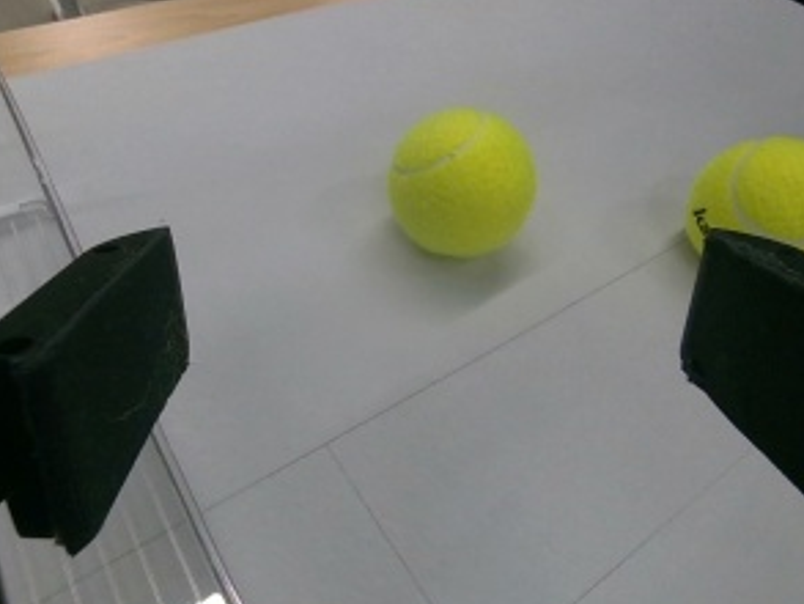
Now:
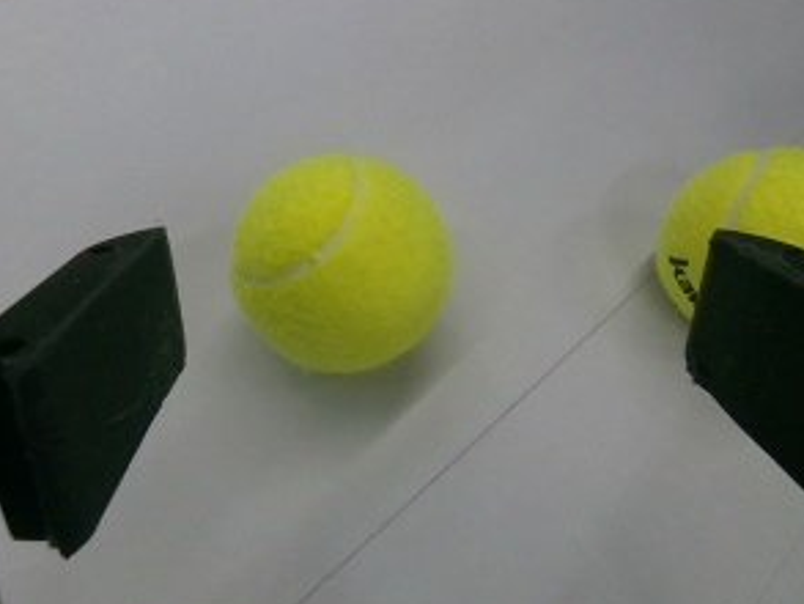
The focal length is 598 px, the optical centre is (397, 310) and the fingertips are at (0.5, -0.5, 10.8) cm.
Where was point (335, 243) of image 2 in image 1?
[468, 147]
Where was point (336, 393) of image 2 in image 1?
[443, 279]
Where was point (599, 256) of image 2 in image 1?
[641, 225]
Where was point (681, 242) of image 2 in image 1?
[702, 198]
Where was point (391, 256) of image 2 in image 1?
[502, 160]
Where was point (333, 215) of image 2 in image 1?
[467, 132]
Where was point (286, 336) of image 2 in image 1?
[428, 207]
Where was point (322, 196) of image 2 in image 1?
[460, 122]
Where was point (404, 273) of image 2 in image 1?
[509, 172]
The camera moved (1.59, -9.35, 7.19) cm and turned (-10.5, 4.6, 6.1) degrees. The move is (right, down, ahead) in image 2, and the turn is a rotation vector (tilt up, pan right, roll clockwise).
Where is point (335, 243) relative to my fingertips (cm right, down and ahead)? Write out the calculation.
Same point in image 1: (468, 147)
Lens distortion: small
Corrected for the turn = (468, 147) rotated by (10.5, -4.6, -6.1) degrees = (398, 18)
Shift in y = 18 − 243 = -225 px
Pixels from centre = 18 − 310 = -292 px
Depth = (focal length × move down − pixels from centre × move ahead) / shift = (598 × (-9.35) − (-292) × 7.19) / (-225) = (-5591.3 − (-2099.48)) / (-225) = -3491.82 / (-225) = 15.5 cm
Right of the camera = (x − centre x) × depth / focal length = (335 − 397) × 15.5 / 598 = -1.6 cm
Down from the camera = (y − centre y) × depth / focal length = (243 − 310) × 15.5 / 598 = -1.7 cm
Offset = (right, down, depth) − fingertips = (-1.6, -1.7, 15.5) − (0.5, -0.5, 10.8) = (-2.1, -1.2, 4.7) cm
Between the fingers? no
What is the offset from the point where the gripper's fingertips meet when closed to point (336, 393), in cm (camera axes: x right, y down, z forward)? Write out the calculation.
Same point in image 1: (443, 279)
Lens distortion: small
Corrected for the turn = (443, 279) rotated by (10.5, -4.6, -6.1) degrees = (386, 165)
Shift in y = 165 − 393 = -228 px
Pixels from centre = 165 − 310 = -145 px
Depth = (focal length × move down − pixels from centre × move ahead) / shift = (598 × (-9.35) − (-145) × 7.19) / (-228) = (-5591.3 − (-1042.55)) / (-228) = -4548.75 / (-228) = 20.0 cm
Right of the camera = (x − centre x) × depth / focal length = (336 − 397) × 20.0 / 598 = -2.0 cm
Down from the camera = (y − centre y) × depth / focal length = (393 − 310) × 20.0 / 598 = 2.8 cm
Offset = (right, down, depth) − fingertips = (-2.0, 2.8, 20.0) − (0.5, -0.5, 10.8) = (-2.5, 3.3, 9.2) cm
Between the fingers? no
